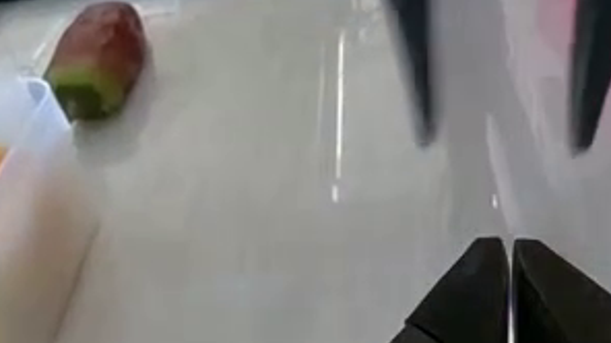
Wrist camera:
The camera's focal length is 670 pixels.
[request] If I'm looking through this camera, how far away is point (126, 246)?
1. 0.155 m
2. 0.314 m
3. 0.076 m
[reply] 2. 0.314 m
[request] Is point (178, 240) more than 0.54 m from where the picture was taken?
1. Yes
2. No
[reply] 2. No
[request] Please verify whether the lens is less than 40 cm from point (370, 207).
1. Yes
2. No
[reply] 1. Yes
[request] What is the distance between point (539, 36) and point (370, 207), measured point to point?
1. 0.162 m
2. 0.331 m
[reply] 1. 0.162 m
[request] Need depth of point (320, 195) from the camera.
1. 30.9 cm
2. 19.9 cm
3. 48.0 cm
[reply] 1. 30.9 cm
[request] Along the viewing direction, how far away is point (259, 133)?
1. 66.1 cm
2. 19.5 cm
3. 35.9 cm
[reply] 3. 35.9 cm
